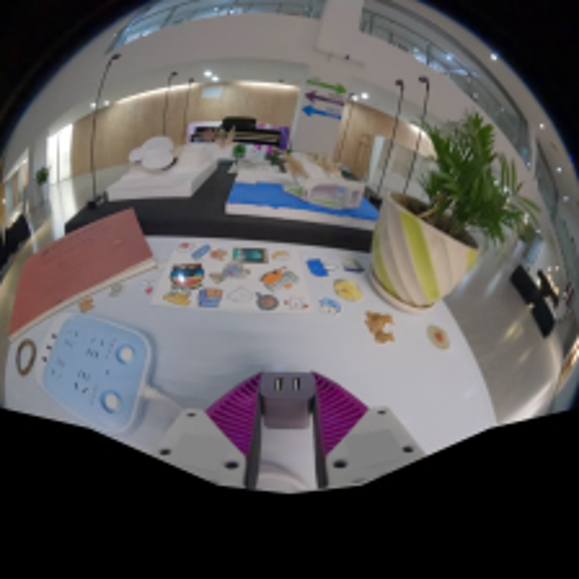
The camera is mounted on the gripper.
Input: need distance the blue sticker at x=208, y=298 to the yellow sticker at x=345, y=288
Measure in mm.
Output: 209 mm
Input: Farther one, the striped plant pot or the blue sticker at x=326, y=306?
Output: The blue sticker
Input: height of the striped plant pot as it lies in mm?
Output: 150 mm
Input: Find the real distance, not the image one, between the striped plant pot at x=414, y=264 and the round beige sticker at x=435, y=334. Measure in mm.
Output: 138 mm
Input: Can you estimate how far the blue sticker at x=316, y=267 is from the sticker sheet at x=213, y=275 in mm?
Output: 170 mm
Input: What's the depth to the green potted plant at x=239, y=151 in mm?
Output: 904 mm
